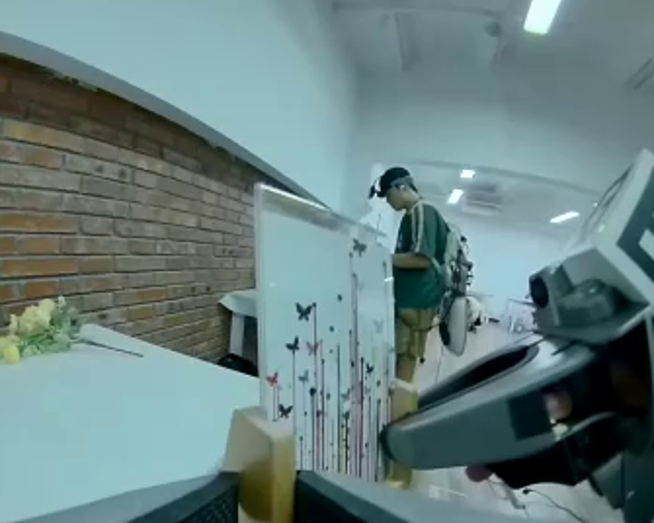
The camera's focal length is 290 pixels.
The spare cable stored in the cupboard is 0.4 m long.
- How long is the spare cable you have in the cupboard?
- 0.4 m
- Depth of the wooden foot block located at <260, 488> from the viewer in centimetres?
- 8.3 centimetres.
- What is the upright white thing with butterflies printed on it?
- It is a thin decorated panel held upright by light-coloured blocks.
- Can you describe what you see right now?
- A white panel decorated with butterflies stands upright in front of me beside a white table with flowers, with a brick wall on the left, a person in a green shirt behind it, and a grey gripper-like device on the right.
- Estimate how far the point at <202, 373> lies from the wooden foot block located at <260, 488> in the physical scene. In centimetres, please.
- 46.0 centimetres.
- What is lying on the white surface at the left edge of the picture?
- A bunch of yellow flowers
